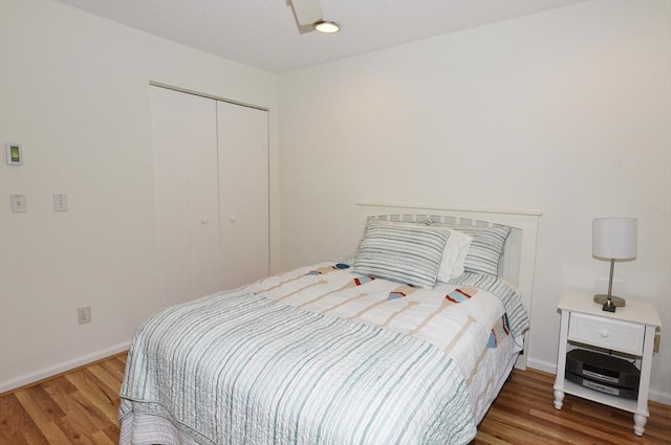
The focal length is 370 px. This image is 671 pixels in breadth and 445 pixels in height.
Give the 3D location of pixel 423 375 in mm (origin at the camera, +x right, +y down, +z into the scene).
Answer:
(289, 505, 1232)

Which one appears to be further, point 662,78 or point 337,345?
point 662,78

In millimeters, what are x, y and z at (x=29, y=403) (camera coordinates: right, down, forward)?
(-1726, 1025, 2109)

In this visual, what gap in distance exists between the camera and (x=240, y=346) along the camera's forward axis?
55.4 inches

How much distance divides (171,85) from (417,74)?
1.89m

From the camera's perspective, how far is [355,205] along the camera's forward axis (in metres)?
3.29

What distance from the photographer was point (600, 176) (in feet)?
7.25

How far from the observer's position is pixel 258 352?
4.45 ft

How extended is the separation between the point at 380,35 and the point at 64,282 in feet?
8.97

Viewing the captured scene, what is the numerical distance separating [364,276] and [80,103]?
215cm

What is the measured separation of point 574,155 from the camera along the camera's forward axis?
228 centimetres

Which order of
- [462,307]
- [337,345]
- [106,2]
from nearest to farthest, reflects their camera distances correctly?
[337,345] → [462,307] → [106,2]

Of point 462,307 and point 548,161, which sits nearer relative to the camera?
point 462,307

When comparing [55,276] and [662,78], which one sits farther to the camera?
[55,276]

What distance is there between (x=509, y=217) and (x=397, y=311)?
4.05ft

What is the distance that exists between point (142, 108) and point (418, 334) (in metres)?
2.50

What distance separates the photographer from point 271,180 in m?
3.76

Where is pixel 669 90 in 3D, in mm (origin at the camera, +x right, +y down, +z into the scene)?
(1789, -708, 2000)

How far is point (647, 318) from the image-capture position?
187 centimetres

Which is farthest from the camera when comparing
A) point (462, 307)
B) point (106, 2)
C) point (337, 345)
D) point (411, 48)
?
point (411, 48)

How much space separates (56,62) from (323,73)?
6.45ft

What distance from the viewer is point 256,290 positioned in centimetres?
205

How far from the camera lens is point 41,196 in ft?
7.50
